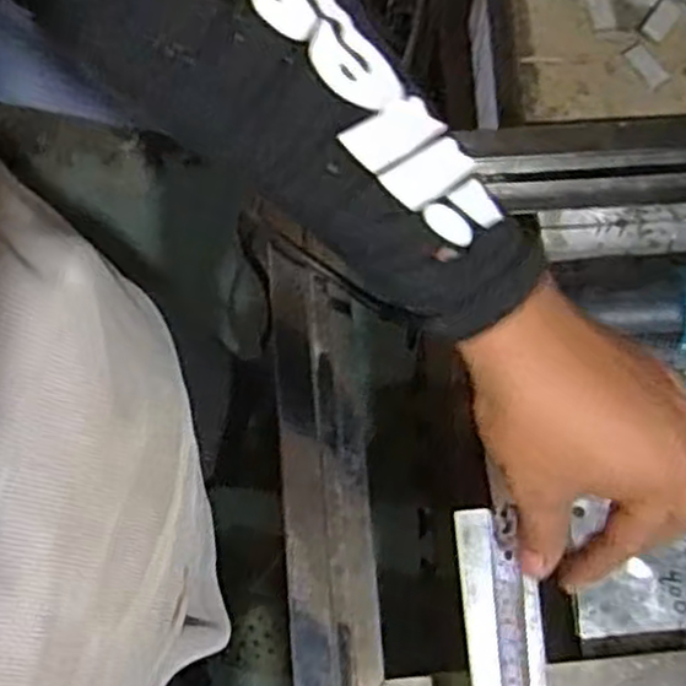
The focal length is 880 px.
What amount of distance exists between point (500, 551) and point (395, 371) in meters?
0.982

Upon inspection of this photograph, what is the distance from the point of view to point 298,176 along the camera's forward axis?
0.347m

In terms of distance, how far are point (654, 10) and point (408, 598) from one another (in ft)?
3.019

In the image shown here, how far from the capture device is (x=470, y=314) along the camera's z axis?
0.346 meters

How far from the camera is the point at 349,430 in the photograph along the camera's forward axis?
1.930 feet

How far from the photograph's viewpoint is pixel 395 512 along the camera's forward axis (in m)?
1.387

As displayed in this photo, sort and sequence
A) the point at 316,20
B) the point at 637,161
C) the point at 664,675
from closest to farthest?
the point at 316,20 < the point at 664,675 < the point at 637,161

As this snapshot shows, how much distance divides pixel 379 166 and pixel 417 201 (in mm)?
19

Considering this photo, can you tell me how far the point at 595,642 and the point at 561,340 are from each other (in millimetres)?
300

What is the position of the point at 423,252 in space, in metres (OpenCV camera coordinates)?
(0.031, -0.035, 0.344)

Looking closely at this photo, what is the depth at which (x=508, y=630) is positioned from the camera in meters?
0.441

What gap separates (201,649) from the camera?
53.9cm

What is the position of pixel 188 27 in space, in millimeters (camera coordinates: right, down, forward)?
(-55, -111, 324)

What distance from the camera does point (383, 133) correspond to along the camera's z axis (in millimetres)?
337

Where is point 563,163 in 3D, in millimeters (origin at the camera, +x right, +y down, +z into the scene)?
(159, -128, 643)

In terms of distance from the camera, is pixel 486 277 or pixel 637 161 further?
pixel 637 161

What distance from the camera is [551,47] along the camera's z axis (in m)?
0.713

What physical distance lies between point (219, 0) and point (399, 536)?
1151 mm

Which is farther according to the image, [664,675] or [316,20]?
[664,675]

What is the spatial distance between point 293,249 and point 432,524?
877mm

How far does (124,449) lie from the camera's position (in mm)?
310

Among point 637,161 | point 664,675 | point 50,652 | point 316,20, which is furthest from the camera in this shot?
point 637,161
